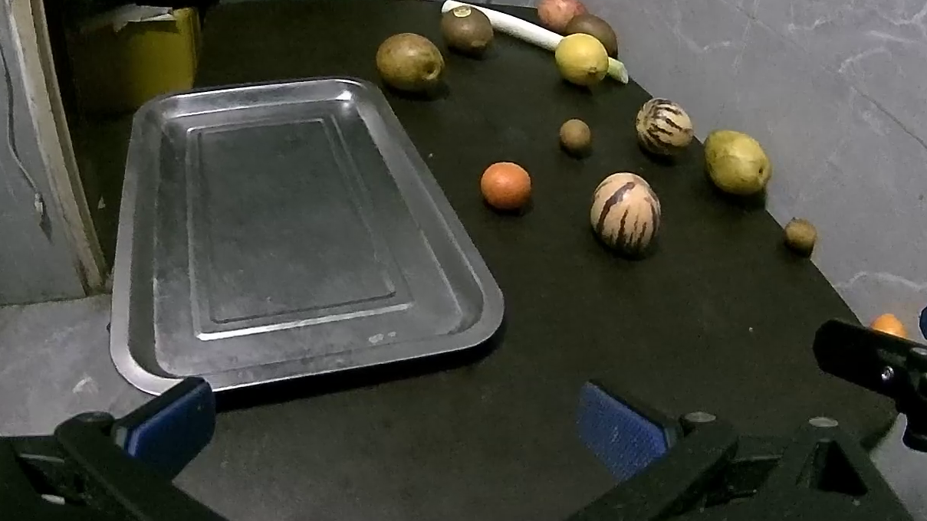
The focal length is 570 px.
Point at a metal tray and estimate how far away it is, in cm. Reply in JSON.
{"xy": [290, 237], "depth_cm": 35.7}
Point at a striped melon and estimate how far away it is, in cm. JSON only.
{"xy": [627, 207], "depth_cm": 35.2}
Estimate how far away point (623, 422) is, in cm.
11.3
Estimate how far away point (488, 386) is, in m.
0.284
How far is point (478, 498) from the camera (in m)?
0.235
